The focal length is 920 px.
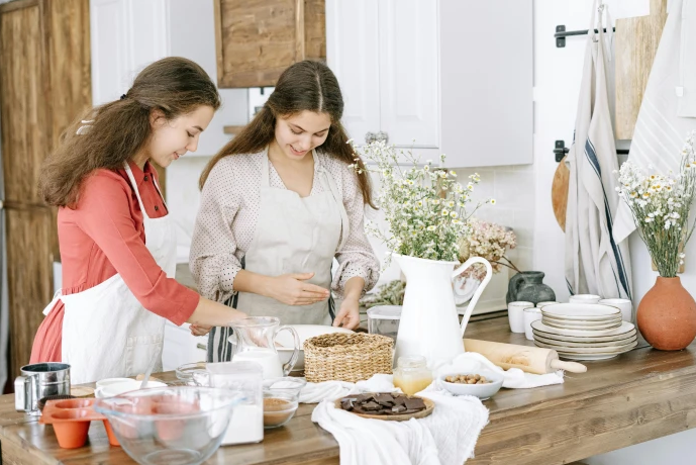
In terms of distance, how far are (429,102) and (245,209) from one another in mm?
813

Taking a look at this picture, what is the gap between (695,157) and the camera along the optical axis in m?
2.69

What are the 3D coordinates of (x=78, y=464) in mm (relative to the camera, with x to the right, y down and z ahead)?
(-507, 436, 1744)

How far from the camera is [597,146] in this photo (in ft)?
9.99

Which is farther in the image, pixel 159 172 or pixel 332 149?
pixel 159 172

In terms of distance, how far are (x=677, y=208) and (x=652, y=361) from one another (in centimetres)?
45

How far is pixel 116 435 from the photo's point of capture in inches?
66.6

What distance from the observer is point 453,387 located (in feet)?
6.93

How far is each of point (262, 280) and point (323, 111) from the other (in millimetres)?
517

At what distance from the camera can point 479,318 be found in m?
3.27

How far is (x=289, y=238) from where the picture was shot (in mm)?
2821

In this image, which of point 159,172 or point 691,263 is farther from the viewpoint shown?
point 159,172

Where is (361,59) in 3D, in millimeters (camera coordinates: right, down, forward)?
(49, -653, 3478)

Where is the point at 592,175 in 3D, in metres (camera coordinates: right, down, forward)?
(0.80, -0.19, 3.01)

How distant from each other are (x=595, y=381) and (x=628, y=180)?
663mm

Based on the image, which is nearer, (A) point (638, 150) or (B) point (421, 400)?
(B) point (421, 400)

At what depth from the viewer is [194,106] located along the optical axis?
7.88 ft

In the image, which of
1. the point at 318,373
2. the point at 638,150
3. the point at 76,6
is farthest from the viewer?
the point at 76,6

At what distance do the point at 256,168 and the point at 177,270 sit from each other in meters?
1.91

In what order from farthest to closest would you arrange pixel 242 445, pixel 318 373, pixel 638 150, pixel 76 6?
pixel 76 6, pixel 638 150, pixel 318 373, pixel 242 445

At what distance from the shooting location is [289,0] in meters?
3.64

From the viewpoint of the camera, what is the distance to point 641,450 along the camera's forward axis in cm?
317

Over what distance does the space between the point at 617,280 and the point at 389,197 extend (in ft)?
3.55
